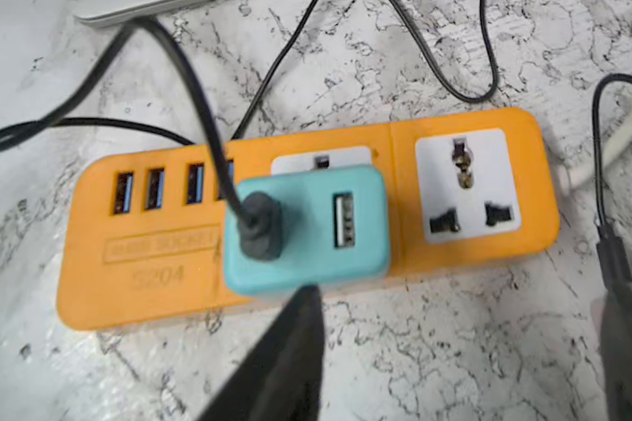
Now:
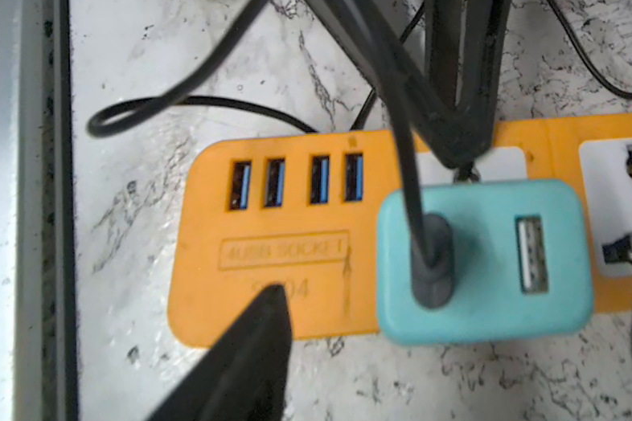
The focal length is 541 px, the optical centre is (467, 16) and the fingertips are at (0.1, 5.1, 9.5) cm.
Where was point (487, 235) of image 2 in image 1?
[309, 208]
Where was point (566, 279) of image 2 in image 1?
[368, 235]
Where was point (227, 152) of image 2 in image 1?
[112, 165]
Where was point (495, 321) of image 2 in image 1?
[312, 271]
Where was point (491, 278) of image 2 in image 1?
[311, 239]
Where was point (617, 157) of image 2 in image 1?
[446, 150]
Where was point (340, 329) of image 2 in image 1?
[209, 305]
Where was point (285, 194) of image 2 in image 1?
[164, 197]
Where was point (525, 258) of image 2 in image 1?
[340, 224]
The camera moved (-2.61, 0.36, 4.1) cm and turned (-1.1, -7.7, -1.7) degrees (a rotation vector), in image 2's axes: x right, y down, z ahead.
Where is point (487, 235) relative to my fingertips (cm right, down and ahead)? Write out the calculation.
Same point in image 1: (309, 208)
Lens distortion: small
Corrected for the turn = (309, 208) rotated by (1.1, 7.7, 1.7) degrees = (381, 187)
Shift in x = 381 - 487 = -106 px
Pixels from centre = 381 - 467 = -86 px
Depth = (focal length · move right - pixels from centre · move ahead) / shift = (541 · (-2.61) - (-86) · 4.1) / (-106) = (-1412.01 - (-352.6)) / (-106) = -1059.41 / (-106) = 10.0 cm
Right of the camera ≈ 0.4 cm
Down from the camera ≈ 3.8 cm
From the fingertips = (right, down, depth) - fingertips = (0.4, 3.8, 10.0) - (0.1, 5.1, 9.5) = (0.3, -1.3, 0.5) cm
If I closed now, would that point be between the fingertips? maybe
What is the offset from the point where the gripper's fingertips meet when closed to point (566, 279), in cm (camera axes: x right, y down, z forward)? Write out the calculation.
Same point in image 1: (368, 235)
Lens distortion: small
Corrected for the turn = (368, 235) rotated by (1.1, 7.7, 1.7) degrees = (436, 218)
Shift in x = 436 - 566 = -130 px
Pixels from centre = 436 - 467 = -31 px
Depth = (focal length · move right - pixels from centre · move ahead) / shift = (541 · (-2.61) - (-31) · 4.1) / (-130) = (-1412.01 - (-127.1)) / (-130) = -1284.91 / (-130) = 9.9 cm
Right of the camera ≈ 1.8 cm
Down from the camera ≈ 4.5 cm
From the fingertips = (right, down, depth) - fingertips = (1.8, 4.5, 9.9) - (0.1, 5.1, 9.5) = (1.7, -0.6, 0.4) cm
If I closed now, would that point be between the fingertips? maybe
